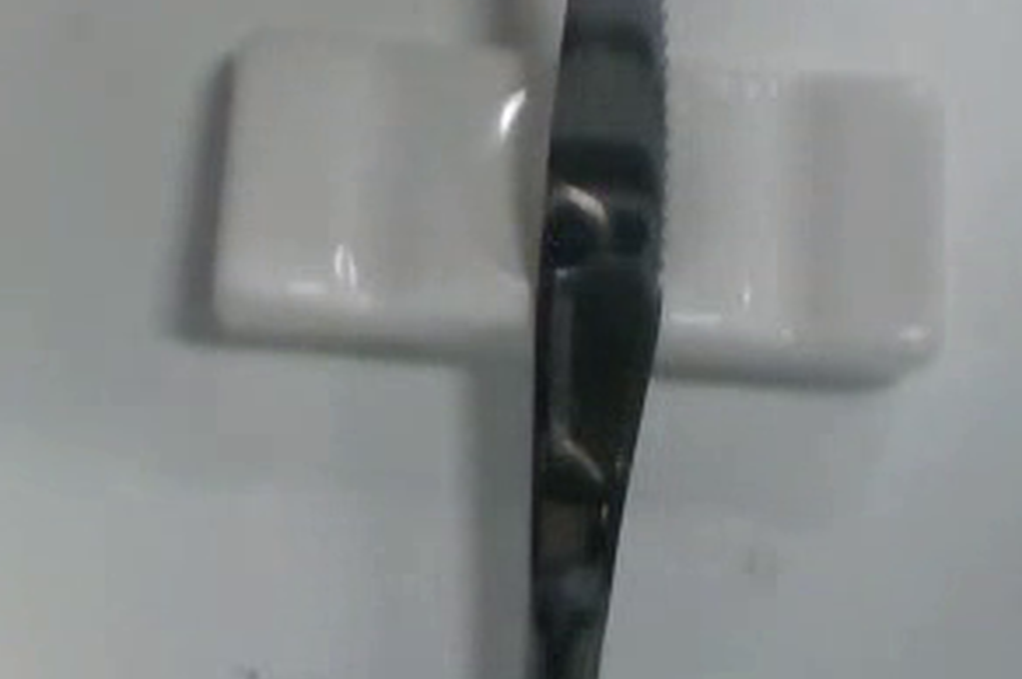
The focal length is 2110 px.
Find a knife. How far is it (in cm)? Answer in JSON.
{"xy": [593, 267], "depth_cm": 28.5}
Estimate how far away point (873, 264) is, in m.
0.29
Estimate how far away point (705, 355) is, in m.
0.29
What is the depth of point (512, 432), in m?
0.30
